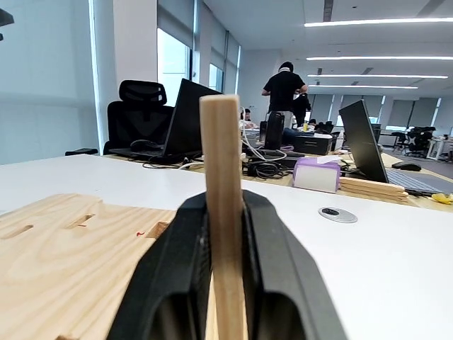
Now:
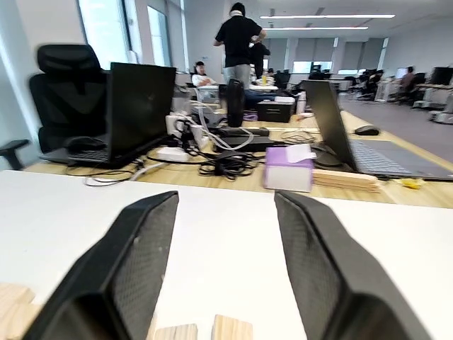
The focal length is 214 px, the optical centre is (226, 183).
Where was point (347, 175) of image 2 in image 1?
[375, 183]
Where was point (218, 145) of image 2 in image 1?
[254, 156]
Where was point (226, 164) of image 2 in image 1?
[259, 167]
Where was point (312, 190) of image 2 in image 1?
[338, 192]
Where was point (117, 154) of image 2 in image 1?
[169, 152]
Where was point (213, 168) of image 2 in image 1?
[246, 169]
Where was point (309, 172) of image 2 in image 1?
[336, 174]
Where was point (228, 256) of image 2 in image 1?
hidden
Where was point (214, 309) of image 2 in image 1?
hidden
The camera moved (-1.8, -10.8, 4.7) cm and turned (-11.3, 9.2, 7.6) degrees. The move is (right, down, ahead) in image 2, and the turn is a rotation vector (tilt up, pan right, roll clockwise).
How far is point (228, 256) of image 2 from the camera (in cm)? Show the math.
In image 1: hidden, so can't triangulate
Estimated depth ≈ 26.6 cm
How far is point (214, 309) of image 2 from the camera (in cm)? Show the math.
In image 1: hidden, so can't triangulate
Estimated depth ≈ 20.9 cm
